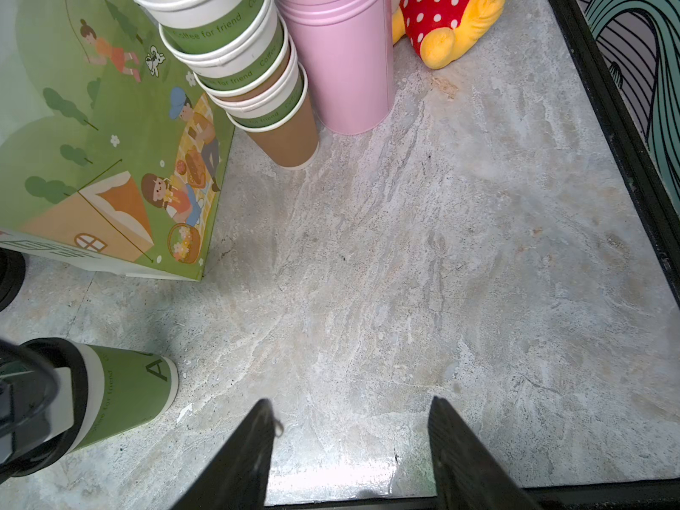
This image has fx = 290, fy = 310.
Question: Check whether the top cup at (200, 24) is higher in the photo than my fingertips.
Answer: Yes.

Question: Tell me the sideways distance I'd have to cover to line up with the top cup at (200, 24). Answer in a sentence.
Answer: The lateral move that lines the hand up with the top cup at (200, 24) is 9.2 centimetres to the left.

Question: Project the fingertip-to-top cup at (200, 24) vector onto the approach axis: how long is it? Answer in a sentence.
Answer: The fingertips would draw even with the top cup at (200, 24) after a forward move of 16.2 centimetres.

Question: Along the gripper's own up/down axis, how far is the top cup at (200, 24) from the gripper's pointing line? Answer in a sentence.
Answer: The TCP, moving up or down in the tool frame to center on the top cup at (200, 24), needs to go 12.6 centimetres up.

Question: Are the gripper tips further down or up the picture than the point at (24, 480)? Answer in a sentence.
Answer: The gripper tips are further up in the picture.

